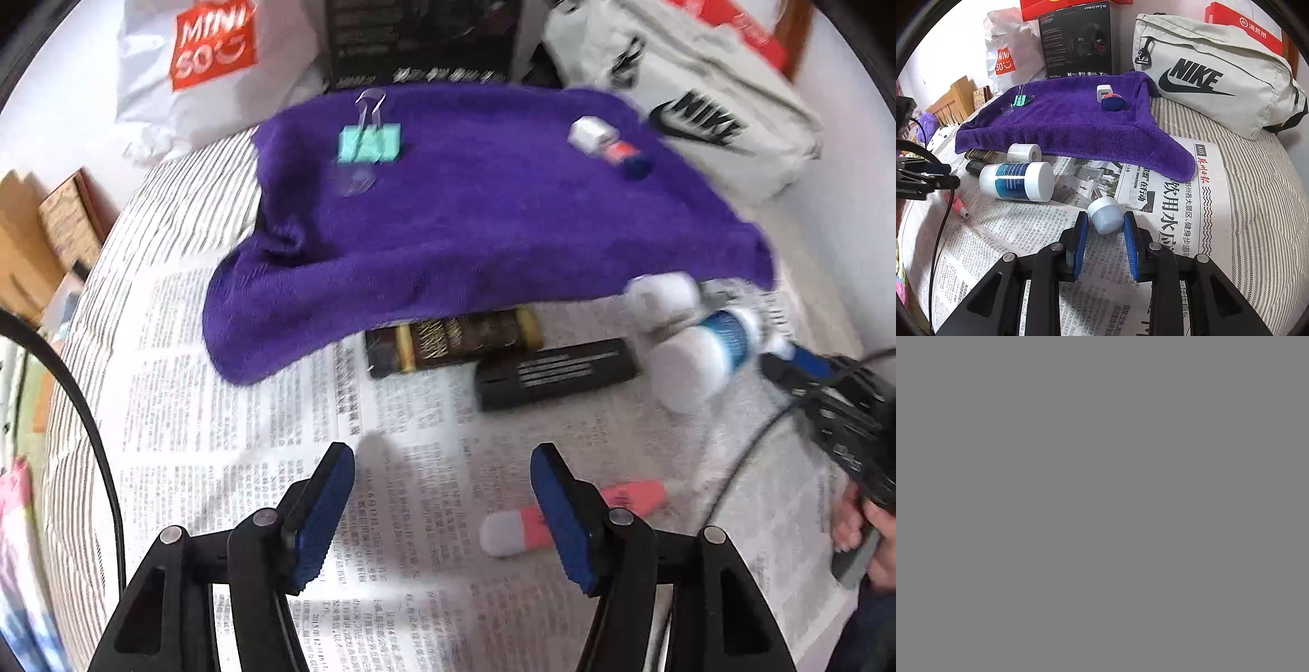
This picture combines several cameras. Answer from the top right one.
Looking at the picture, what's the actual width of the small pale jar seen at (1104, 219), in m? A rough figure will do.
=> 0.02 m
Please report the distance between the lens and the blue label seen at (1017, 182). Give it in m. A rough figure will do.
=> 0.12 m
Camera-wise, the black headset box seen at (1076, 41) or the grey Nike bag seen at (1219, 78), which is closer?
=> the grey Nike bag
